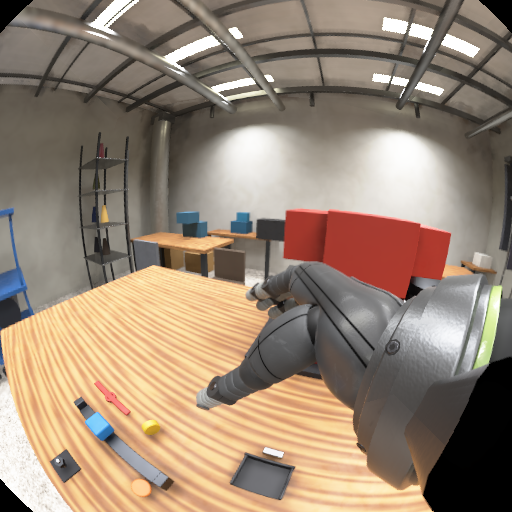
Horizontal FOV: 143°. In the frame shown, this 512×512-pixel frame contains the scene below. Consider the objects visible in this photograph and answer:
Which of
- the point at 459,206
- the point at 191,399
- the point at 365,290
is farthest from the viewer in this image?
the point at 459,206

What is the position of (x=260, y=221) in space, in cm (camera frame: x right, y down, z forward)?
(6.3, -48.4, 283.9)

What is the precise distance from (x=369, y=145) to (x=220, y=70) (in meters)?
2.416

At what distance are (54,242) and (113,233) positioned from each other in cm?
115.5

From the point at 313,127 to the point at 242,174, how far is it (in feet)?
4.876

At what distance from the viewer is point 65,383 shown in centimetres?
34.4

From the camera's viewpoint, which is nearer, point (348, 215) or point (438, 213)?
point (348, 215)

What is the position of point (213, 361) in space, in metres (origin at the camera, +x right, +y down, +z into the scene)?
(-0.138, 0.341, 0.592)

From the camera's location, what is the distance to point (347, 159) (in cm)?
272.7

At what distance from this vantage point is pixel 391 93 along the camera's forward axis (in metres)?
1.809

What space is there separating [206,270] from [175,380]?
1.891m

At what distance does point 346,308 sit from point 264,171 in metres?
3.528

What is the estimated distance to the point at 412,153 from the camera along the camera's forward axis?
2.269m

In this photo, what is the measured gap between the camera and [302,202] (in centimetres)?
317.6

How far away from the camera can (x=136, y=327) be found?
712 mm

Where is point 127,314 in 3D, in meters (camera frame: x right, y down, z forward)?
(-0.595, 0.271, 0.791)

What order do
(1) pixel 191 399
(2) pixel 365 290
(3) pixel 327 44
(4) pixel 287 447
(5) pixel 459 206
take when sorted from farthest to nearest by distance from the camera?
1. (5) pixel 459 206
2. (3) pixel 327 44
3. (1) pixel 191 399
4. (4) pixel 287 447
5. (2) pixel 365 290

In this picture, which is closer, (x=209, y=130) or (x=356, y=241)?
(x=356, y=241)

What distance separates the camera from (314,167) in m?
2.957

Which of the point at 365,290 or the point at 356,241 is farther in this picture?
the point at 356,241

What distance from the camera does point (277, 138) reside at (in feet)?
9.973

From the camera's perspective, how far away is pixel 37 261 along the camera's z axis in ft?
5.570

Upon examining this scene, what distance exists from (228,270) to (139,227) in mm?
2630
